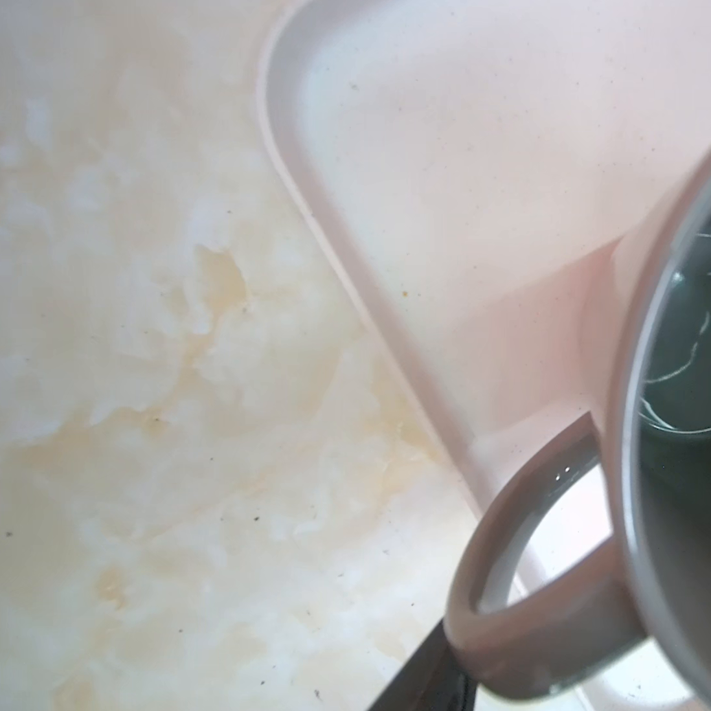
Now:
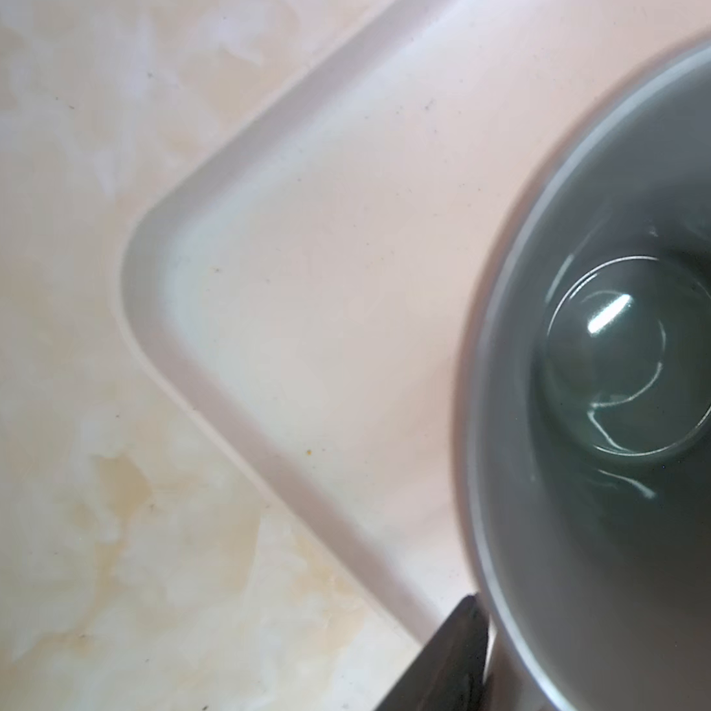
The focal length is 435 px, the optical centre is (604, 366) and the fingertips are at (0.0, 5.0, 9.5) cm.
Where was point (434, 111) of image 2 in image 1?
out of view
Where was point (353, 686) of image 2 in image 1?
[397, 534]
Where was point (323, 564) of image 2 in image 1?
[395, 411]
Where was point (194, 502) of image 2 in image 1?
[285, 316]
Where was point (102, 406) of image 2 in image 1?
[216, 199]
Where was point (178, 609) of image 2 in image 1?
[250, 416]
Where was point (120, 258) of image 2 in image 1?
[273, 40]
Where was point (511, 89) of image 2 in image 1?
out of view
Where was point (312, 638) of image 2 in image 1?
[368, 478]
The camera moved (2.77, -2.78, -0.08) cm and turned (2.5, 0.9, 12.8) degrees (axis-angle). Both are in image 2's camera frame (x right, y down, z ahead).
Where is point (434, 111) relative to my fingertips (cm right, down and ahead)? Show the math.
Match in image 1: out of view, so can't triangulate
Estimated depth ≈ 14.1 cm
Right of the camera ≈ -5.5 cm
Down from the camera ≈ -7.8 cm
From the fingertips = (right, down, depth) - fingertips = (-5.5, -7.8, 14.1) - (0.0, 5.0, 9.5) = (-5.5, -12.8, 4.6) cm
Between the fingers? no
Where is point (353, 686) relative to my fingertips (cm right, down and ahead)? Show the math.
Match in image 1: (397, 534)
Lens distortion: small, but non-square pixels can throw off triangulation
Estimated depth ≈ 15.7 cm
Right of the camera ≈ -9.1 cm
Down from the camera ≈ 10.8 cm
From the fingertips = (right, down, depth) - fingertips = (-9.1, 10.8, 15.7) - (0.0, 5.0, 9.5) = (-9.1, 5.8, 6.2) cm
Between the fingers? no
